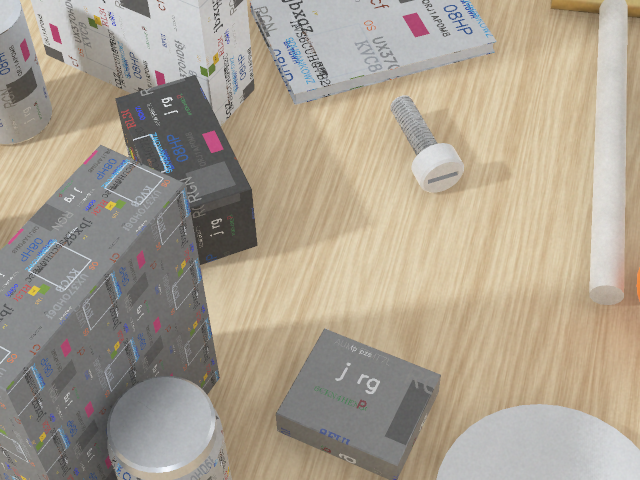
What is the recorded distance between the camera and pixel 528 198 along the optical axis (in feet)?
2.861

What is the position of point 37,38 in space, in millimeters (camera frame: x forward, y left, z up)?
(996, 257, 183)

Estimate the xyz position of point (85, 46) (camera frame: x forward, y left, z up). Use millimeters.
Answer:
(937, 200, 165)

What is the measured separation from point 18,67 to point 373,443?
0.408m

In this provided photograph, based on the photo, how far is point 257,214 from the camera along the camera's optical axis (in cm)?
86.7

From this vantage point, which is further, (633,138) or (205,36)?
(633,138)

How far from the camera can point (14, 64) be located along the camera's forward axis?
0.854 m

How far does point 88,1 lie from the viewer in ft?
2.908

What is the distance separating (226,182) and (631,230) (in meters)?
0.316

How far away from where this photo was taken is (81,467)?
637mm

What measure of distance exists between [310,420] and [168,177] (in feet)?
0.683

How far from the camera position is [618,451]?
0.723 meters

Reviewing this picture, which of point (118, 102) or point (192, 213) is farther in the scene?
point (118, 102)

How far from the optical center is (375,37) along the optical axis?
3.181ft

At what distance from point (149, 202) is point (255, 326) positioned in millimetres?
225

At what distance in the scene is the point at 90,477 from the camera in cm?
65.3

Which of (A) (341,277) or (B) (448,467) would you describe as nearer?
(B) (448,467)
